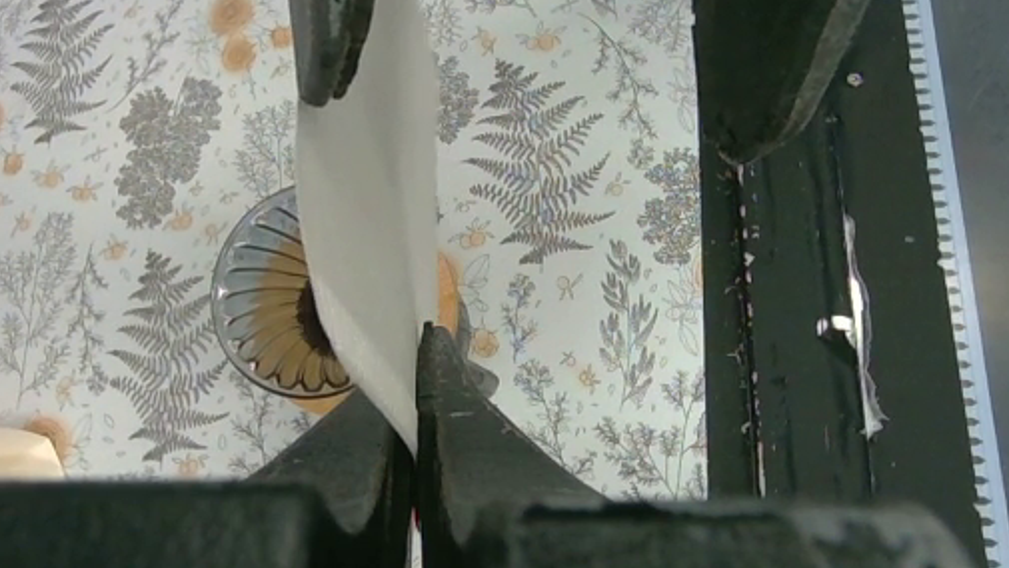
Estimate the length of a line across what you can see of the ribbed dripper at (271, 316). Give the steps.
True size ≈ 9.8 cm
Edges: (242, 218), (296, 400)
Size in pixels = √((296 − 242)² + (400 − 218)²) = 190 px
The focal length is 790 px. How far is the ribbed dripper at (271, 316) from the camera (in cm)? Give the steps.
Depth = focal length × true size ÷ size in pixels = 790 × 9.8 ÷ 190 = 40.7 cm
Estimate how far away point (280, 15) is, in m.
0.63
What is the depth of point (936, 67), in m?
0.50
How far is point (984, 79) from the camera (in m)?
0.49
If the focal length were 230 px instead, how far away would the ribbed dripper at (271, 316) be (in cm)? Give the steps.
Depth = focal length × true size ÷ size in pixels = 230 × 9.8 ÷ 190 = 11.9 cm
